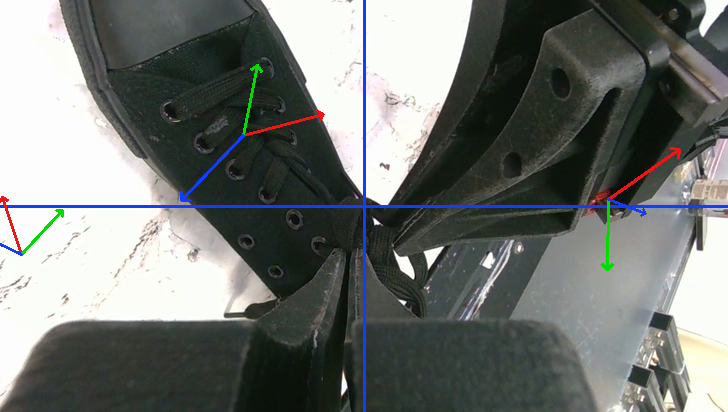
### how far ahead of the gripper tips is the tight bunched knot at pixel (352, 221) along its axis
14 mm.

